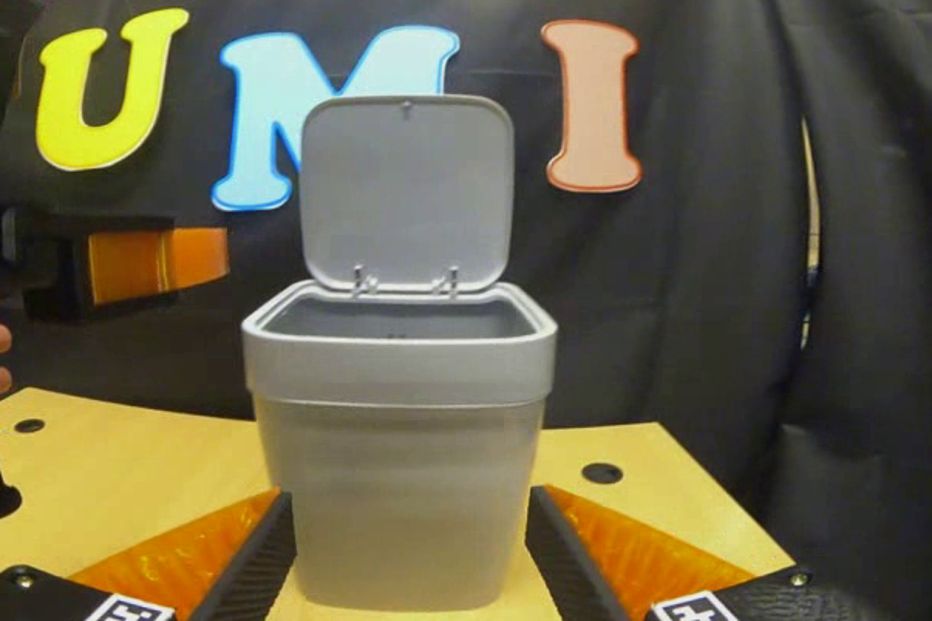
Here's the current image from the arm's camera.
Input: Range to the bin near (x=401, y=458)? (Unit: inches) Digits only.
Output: 11.1
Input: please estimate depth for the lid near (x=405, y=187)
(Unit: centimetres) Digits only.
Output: 43.1
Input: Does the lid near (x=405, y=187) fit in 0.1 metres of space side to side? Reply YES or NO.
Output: NO
